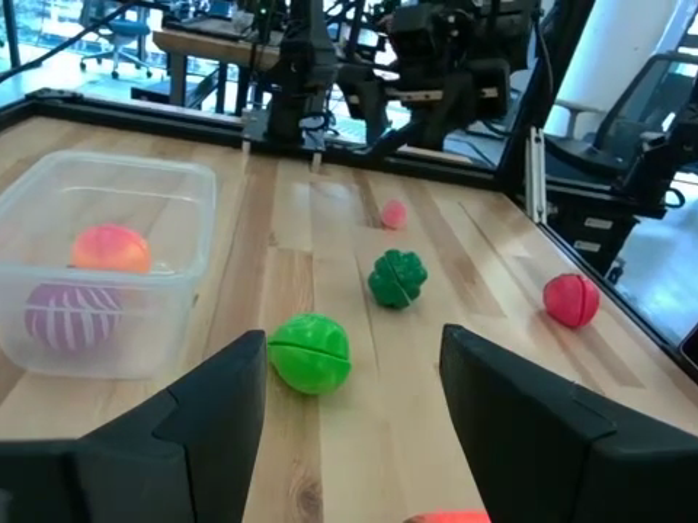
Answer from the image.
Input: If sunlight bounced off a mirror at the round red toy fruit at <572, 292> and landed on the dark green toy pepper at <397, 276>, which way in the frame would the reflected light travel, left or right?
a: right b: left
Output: b
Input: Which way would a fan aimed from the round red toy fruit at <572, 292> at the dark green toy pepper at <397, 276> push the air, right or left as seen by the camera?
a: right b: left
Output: b
